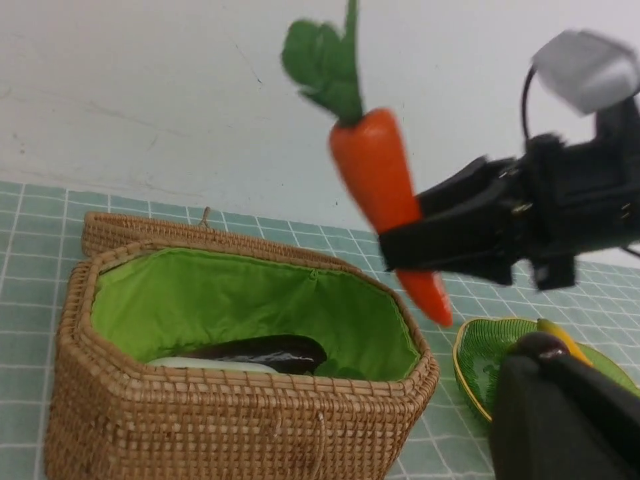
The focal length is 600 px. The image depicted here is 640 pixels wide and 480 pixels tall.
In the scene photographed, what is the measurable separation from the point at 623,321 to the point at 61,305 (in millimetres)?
817

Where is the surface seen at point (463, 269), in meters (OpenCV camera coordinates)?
(0.080, 0.017, 0.337)

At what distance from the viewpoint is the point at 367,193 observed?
0.352 meters

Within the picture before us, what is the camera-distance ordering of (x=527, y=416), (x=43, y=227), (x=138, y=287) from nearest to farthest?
(x=527, y=416) < (x=138, y=287) < (x=43, y=227)

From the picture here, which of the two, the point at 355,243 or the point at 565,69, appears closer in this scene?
the point at 565,69

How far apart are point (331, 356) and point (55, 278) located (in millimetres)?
285

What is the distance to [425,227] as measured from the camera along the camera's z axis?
337 mm

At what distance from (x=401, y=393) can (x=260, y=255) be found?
17.8cm

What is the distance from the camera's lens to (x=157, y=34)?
65.3cm

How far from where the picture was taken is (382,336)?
1.630 ft

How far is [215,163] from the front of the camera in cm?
76.9

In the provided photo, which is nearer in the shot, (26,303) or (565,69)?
(565,69)

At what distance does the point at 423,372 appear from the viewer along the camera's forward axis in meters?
0.434

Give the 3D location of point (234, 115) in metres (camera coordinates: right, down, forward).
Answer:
(-0.105, -0.152, 0.737)

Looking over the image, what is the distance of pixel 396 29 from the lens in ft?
2.360

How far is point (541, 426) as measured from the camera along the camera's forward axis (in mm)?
91

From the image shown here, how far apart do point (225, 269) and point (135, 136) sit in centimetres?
29.7

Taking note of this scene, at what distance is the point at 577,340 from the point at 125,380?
2.259 ft

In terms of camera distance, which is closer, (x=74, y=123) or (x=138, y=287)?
(x=138, y=287)

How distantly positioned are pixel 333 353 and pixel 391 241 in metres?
0.218

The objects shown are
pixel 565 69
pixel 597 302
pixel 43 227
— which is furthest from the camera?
pixel 597 302

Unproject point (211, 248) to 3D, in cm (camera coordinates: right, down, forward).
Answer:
(-9.0, 0.7, 49.9)

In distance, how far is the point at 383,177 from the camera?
0.347m
